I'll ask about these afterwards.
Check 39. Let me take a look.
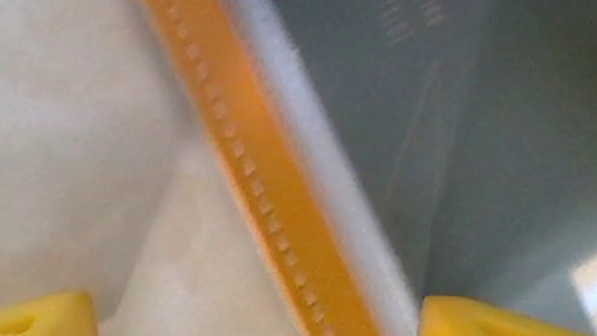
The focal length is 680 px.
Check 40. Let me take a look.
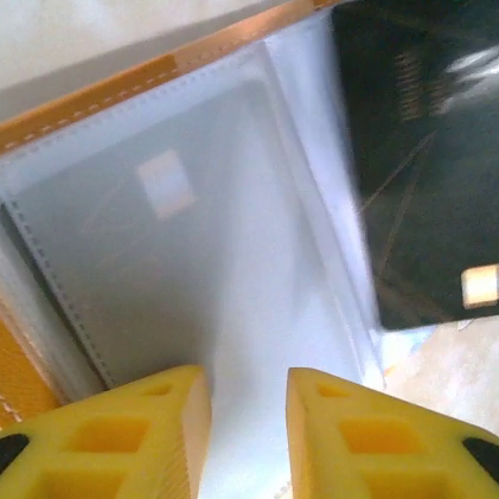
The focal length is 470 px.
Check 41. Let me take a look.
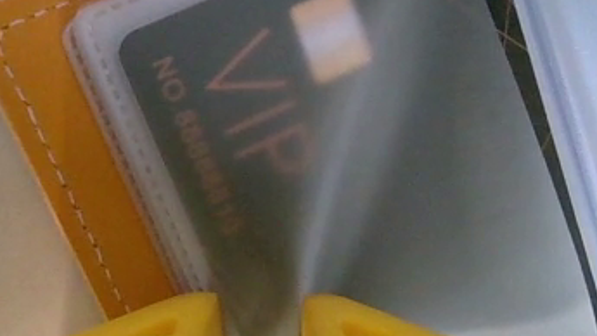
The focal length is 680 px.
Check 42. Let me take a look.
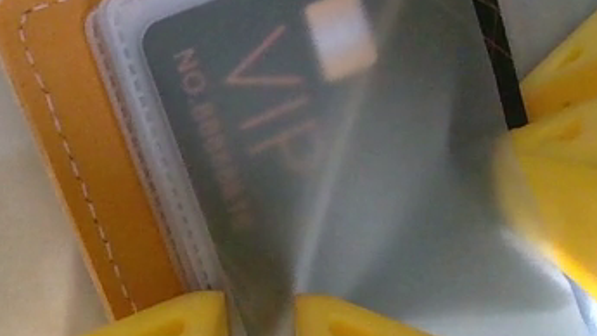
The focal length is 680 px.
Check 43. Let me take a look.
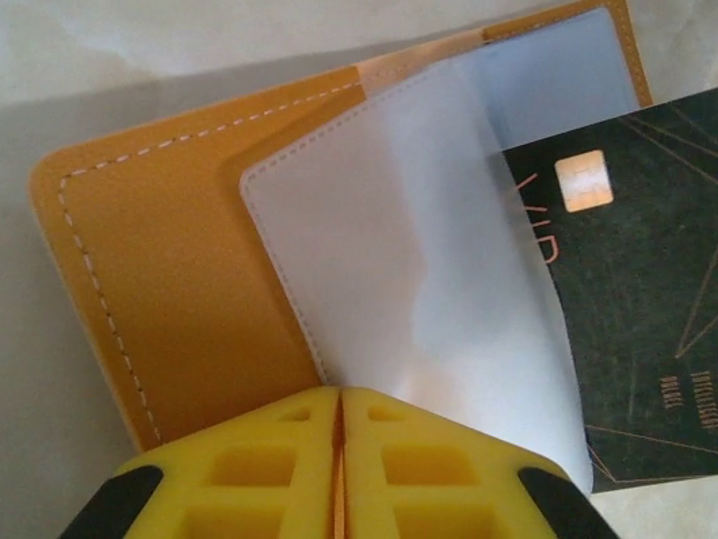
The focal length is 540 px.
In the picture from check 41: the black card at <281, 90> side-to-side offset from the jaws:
right: 0.3 centimetres
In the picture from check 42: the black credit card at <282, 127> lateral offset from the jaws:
right: 0.3 centimetres
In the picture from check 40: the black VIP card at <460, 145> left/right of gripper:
right
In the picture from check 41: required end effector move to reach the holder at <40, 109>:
left: 2.8 centimetres, up: 3.1 centimetres, forward: 0.6 centimetres
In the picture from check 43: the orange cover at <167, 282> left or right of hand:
left
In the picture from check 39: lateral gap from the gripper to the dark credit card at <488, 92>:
right: 3.4 centimetres
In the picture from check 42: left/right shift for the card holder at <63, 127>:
left: 2.4 centimetres
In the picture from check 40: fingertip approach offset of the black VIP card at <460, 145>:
3.1 centimetres
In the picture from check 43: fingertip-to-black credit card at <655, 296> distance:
6.6 centimetres
